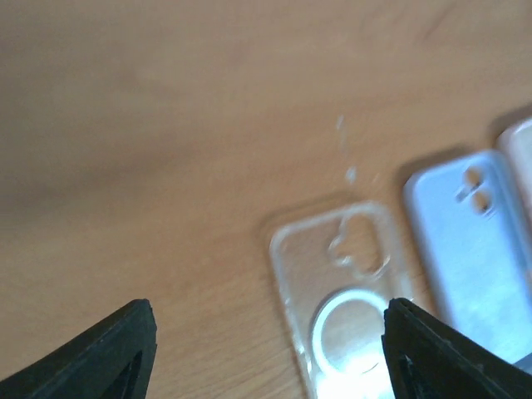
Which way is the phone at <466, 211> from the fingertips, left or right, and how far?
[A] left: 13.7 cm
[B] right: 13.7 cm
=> [B] right: 13.7 cm
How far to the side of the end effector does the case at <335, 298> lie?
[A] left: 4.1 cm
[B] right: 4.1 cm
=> [B] right: 4.1 cm
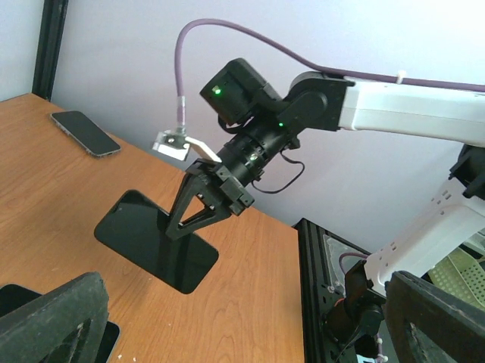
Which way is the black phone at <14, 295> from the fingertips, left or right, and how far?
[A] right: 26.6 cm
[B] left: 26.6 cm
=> [B] left: 26.6 cm
